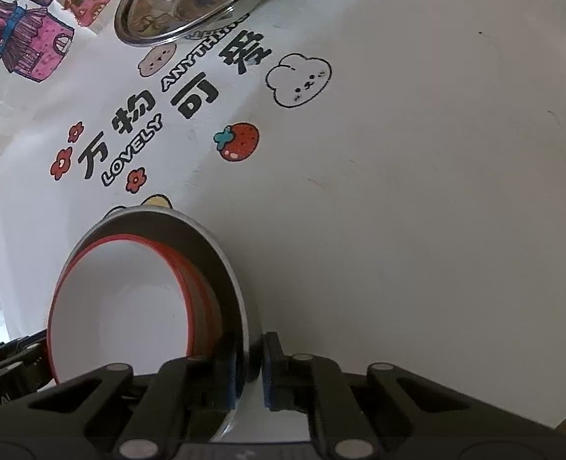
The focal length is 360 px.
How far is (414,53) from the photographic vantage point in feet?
0.624

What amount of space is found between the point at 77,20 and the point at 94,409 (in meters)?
0.399

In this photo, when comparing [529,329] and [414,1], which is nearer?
[529,329]

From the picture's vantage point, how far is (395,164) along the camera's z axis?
0.180 meters

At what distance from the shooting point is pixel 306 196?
0.194m

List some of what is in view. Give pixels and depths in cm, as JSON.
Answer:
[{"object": "white bowls", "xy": [124, 311], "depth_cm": 14.6}]

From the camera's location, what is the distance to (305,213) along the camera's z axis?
19.2 cm

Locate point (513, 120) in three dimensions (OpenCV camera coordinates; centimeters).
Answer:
(12.3, -6.0, 16.1)

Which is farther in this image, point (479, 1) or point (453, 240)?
point (479, 1)

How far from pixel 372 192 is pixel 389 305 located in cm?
5.6

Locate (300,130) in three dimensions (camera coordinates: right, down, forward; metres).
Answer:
(0.011, -0.056, 0.204)

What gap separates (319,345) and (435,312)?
58 mm

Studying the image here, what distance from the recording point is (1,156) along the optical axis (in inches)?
13.55

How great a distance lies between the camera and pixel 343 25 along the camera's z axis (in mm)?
212

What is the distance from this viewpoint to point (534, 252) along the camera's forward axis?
144 mm

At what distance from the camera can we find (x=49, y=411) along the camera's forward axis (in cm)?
6.1

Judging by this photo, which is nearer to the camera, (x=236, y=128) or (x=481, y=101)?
(x=481, y=101)

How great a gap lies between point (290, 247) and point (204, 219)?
0.058 meters
